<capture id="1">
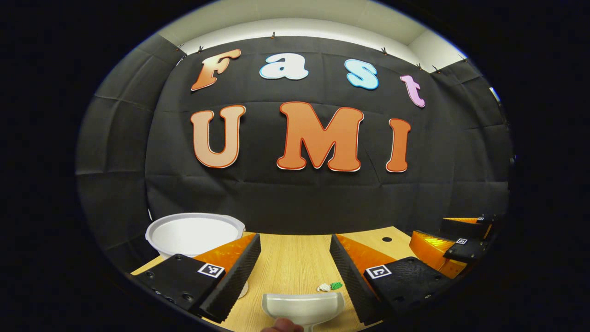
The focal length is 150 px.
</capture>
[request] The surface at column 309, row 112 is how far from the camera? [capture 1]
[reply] ~59.2cm
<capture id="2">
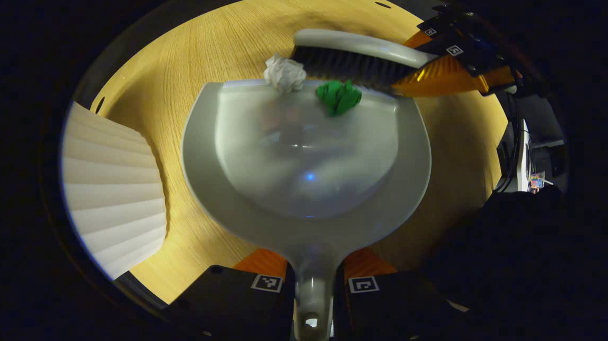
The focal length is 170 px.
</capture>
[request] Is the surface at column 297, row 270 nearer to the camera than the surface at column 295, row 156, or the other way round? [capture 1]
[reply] the surface at column 297, row 270
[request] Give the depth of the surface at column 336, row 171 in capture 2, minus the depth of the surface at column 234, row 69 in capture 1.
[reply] -43.8cm
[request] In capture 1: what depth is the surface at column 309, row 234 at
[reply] ~66.5cm
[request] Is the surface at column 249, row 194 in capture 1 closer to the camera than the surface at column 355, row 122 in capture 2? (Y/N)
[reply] N
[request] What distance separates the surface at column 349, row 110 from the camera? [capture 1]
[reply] ~60.4cm
